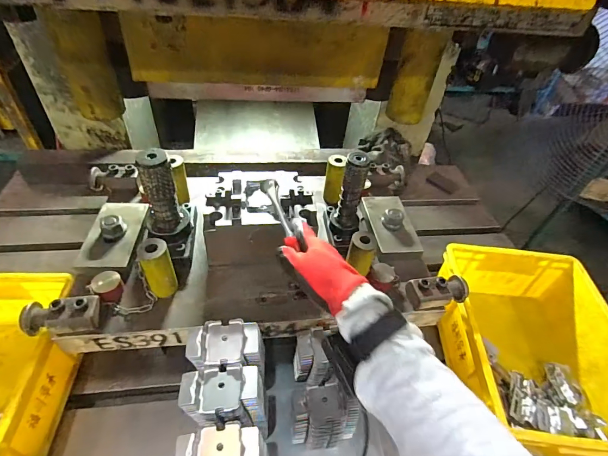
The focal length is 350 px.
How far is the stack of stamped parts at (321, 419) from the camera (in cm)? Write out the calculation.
Edge pixels: (292, 414), (359, 414)
Physical span ≈ 9.8 cm
Span in pixels = 359 − 292 = 67 px
Depth = focal length × physical span ÷ span in pixels = 350 × 9.8 ÷ 67 = 51.2 cm
